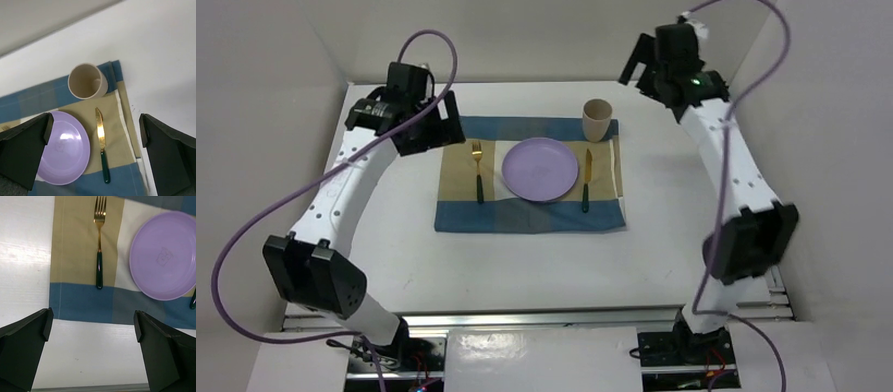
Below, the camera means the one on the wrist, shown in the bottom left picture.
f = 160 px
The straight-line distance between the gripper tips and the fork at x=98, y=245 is 23 centimeters.
